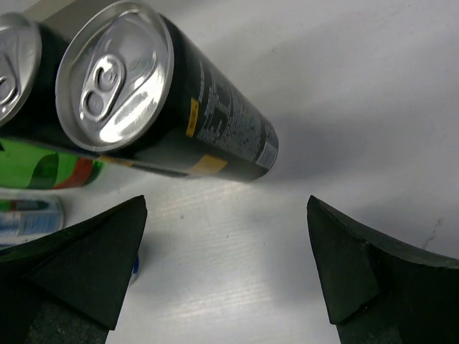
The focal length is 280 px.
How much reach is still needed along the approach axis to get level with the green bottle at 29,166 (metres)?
0.061 metres
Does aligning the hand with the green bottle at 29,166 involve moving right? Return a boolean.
false
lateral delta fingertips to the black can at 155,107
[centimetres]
left 2.1 centimetres
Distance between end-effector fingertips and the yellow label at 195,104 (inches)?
2.5 inches
